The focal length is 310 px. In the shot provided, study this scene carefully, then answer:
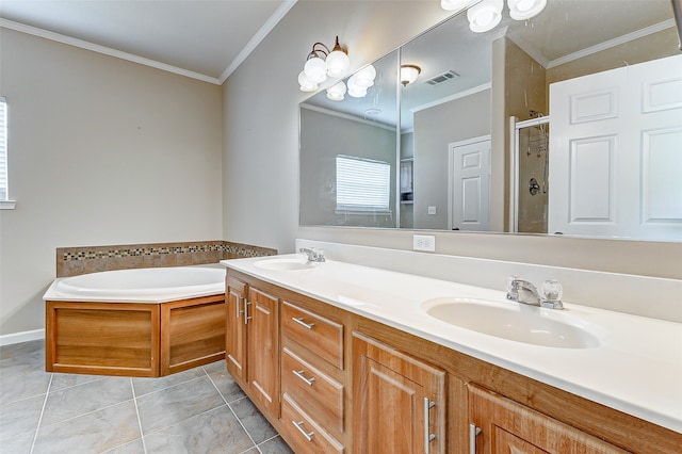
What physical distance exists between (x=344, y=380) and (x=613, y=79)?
133cm

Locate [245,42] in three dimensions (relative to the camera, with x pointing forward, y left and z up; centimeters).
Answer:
(305, 94, 182)

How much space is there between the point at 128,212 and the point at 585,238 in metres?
3.83

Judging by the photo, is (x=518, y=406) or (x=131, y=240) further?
(x=131, y=240)

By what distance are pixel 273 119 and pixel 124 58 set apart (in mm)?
1875

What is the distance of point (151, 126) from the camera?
342 centimetres

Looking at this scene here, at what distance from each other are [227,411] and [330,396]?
101 centimetres

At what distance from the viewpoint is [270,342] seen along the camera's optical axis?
1503mm

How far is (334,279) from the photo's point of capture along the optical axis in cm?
143

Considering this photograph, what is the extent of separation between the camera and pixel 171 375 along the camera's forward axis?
2.21 meters

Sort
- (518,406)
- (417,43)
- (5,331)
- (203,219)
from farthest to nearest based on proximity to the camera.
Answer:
(203,219)
(5,331)
(417,43)
(518,406)

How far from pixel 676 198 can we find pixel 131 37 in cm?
396

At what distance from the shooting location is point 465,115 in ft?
4.60

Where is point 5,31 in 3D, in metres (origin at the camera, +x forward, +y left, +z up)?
(2.70, 2.91, 1.70)

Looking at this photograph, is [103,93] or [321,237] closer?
[321,237]

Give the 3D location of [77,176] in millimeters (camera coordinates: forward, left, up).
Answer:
(3025, 2574, 494)

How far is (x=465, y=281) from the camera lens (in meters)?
1.31

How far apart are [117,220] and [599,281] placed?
12.8 feet

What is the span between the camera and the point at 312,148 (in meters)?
2.37

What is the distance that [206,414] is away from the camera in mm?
1770

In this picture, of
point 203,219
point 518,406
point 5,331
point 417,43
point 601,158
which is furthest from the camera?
point 203,219

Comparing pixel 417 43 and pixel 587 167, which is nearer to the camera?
pixel 587 167

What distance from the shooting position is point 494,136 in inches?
51.0
